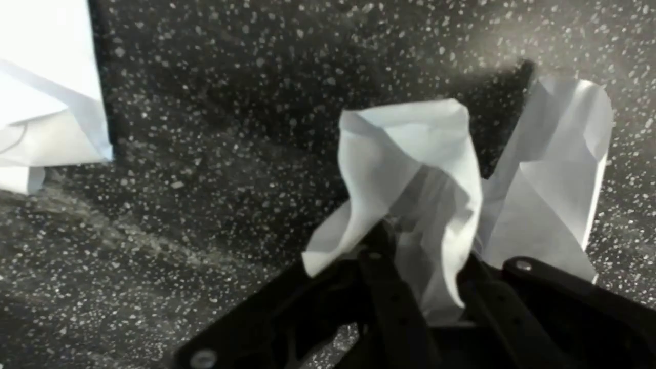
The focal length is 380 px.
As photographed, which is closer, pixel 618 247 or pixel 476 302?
pixel 476 302

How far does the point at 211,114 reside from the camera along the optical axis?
0.15m

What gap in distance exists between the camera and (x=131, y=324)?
202mm

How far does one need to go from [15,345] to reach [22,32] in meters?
0.17

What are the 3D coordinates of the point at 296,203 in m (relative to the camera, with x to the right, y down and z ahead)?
(-0.015, 0.008, 0.171)

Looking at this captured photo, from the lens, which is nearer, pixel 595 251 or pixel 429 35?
pixel 429 35

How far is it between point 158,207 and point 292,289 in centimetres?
9.3

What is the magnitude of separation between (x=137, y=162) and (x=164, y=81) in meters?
0.04

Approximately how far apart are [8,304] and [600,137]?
27.5 centimetres

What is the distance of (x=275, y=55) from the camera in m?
0.14

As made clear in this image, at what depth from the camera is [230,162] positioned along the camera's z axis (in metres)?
0.16

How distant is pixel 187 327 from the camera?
8.09 inches

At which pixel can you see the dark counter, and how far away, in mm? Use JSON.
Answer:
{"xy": [205, 195], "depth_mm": 167}

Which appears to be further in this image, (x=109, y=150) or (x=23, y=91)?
(x=109, y=150)

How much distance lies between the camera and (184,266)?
0.608ft

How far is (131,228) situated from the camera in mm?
173

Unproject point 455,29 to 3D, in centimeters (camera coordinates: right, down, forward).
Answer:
(4.6, -5.8, 13.8)

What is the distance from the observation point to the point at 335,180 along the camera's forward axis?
0.17m
